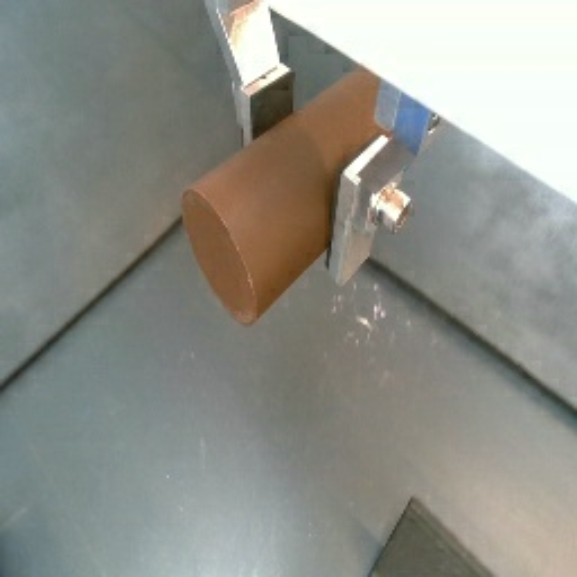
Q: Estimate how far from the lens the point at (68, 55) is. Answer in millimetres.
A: The point at (68, 55) sits about 270 millimetres away.
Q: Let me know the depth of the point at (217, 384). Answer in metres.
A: 0.256 metres.
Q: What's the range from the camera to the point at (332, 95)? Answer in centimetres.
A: That's 14.5 centimetres.
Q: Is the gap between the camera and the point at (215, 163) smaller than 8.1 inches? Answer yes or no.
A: No.
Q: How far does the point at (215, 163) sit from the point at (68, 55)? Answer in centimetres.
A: They're about 13.1 centimetres apart.
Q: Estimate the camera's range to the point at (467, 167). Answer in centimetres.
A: About 26.3 centimetres.
